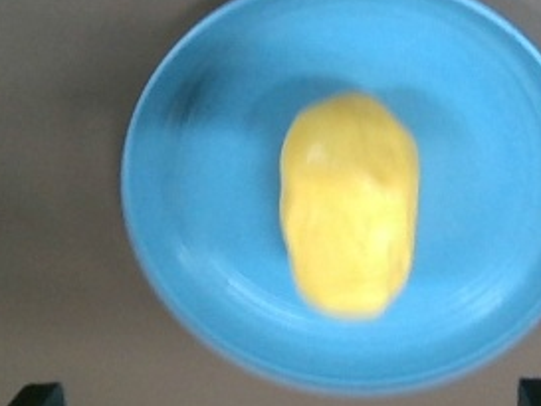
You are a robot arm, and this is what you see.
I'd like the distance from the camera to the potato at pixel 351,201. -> 28.8 cm.
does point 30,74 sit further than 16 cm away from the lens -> Yes.
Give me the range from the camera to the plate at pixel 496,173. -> 32.4 cm.
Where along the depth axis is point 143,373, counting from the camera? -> 41.0 cm.
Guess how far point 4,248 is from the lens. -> 38.6 cm.
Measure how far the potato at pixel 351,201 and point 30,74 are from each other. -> 15.6 cm.
